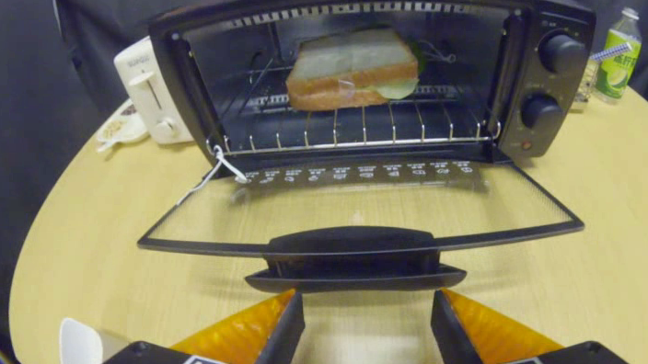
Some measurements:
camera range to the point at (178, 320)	175 mm
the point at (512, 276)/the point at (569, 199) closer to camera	the point at (512, 276)
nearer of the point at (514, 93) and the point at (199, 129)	the point at (514, 93)
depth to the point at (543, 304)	151 mm
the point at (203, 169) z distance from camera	307 mm
